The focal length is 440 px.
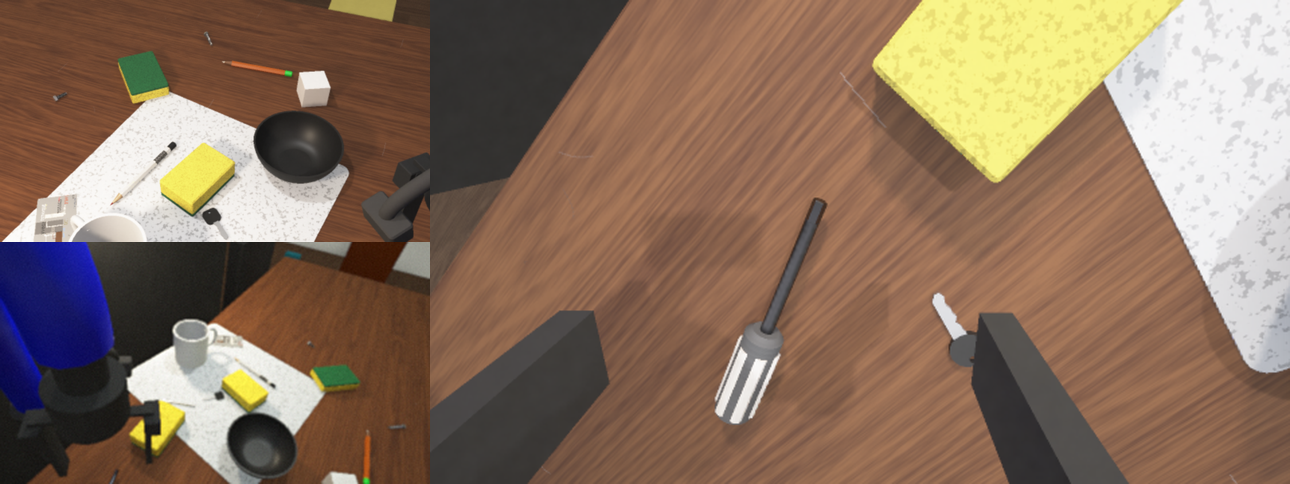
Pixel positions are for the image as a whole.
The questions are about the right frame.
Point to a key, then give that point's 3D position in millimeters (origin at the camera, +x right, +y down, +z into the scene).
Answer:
(958,334), at (48, 45, 212)

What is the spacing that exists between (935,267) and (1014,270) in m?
0.037

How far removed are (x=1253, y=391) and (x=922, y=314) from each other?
0.167m

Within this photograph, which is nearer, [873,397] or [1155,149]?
[1155,149]

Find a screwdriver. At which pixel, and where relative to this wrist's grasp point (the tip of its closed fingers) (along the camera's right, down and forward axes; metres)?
(763, 336), offset (-0.025, 0.015, 0.082)

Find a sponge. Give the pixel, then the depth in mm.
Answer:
(1010, 66), 146 mm

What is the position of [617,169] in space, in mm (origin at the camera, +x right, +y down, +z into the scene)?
(-111, -33, 201)

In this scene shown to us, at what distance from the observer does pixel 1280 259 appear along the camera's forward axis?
0.629 ft

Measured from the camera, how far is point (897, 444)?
0.788ft

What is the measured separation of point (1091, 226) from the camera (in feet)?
0.637

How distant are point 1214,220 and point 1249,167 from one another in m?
0.024

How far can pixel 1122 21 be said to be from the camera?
5.51 inches

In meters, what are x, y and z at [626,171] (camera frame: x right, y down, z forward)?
(-0.107, -0.032, 0.200)

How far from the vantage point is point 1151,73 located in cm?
17.2

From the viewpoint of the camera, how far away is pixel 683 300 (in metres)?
0.220

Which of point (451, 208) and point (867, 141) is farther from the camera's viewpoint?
point (451, 208)

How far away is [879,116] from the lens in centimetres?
18.5

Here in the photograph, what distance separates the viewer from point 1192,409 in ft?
0.723

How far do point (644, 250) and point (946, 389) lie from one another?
0.167 meters

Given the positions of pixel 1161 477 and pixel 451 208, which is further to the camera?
pixel 451 208
